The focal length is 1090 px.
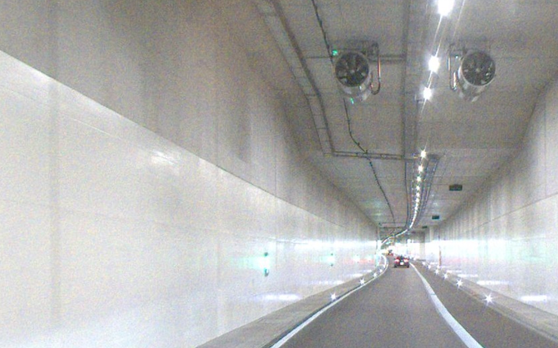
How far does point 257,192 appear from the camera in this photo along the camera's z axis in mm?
26100

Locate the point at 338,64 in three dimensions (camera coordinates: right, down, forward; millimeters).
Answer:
(1282, -2233, 23591)

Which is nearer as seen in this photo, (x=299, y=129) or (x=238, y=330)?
(x=238, y=330)

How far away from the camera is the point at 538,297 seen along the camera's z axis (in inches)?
1264

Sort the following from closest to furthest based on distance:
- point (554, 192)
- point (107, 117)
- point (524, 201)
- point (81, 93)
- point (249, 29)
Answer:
point (81, 93) < point (107, 117) < point (249, 29) < point (554, 192) < point (524, 201)

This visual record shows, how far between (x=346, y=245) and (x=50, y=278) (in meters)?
52.7

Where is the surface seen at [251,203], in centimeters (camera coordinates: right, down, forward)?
(-61, 65, 2502)

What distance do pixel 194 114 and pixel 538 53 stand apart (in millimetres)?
10411

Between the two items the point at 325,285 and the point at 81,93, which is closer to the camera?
the point at 81,93

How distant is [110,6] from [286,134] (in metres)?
21.0

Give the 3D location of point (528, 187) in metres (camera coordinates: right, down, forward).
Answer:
(7.86, 0.38, 33.72)

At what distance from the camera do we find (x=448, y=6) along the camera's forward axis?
20.6m

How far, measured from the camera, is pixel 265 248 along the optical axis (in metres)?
27.3

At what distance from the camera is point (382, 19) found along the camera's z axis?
21.6 meters

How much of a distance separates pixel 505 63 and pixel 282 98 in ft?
24.4

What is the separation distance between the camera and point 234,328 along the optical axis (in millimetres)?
21476

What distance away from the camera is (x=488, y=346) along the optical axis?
1793 centimetres

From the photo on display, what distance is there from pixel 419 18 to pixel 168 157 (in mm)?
7091

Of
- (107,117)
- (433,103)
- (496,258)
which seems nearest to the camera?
(107,117)

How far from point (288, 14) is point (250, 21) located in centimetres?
103

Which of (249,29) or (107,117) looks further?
(249,29)

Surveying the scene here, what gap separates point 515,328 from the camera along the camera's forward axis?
2224 cm

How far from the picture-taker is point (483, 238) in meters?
53.7
